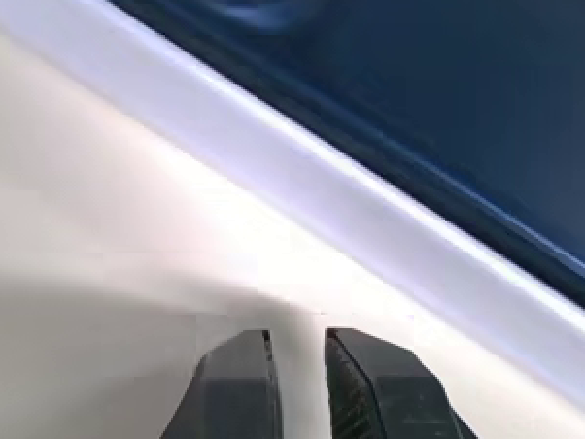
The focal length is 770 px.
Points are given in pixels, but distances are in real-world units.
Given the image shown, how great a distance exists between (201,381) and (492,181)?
49mm

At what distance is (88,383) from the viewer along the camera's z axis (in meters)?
0.094

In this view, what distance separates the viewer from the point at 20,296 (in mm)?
95

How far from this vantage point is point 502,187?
10.3 centimetres

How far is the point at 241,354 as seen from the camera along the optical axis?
84 mm

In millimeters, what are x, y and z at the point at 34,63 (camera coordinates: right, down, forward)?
(-35, -21, 104)

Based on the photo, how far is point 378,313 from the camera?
0.104 metres

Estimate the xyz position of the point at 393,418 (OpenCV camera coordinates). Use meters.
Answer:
(0.009, 0.019, 0.072)

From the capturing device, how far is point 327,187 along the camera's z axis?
10.1cm

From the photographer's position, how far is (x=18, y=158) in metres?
0.101

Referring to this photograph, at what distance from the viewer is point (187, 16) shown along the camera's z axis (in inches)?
3.90

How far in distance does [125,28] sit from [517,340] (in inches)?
2.56

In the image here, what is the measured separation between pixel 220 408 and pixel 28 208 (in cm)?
4.4

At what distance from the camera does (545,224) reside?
10.3 centimetres

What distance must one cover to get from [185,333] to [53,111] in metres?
0.035

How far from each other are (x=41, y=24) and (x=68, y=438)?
0.054 metres

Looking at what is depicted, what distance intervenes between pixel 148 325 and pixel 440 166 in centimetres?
4.3

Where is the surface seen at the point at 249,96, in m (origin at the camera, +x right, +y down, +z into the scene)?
(-0.006, -0.015, 0.099)
